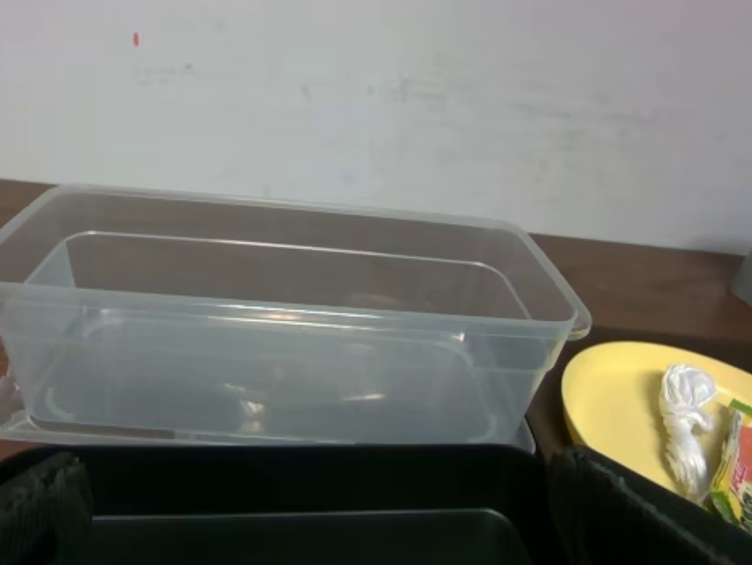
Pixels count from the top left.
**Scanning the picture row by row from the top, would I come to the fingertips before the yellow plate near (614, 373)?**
No.

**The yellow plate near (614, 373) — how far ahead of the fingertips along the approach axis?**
25.2 cm or so.

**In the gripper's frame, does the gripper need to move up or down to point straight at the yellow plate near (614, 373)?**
Move the gripper down.

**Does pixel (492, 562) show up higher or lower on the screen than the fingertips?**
In the image, pixel (492, 562) appears lower than the fingertips.

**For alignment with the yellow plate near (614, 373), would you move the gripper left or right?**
Pretty sure it's right.

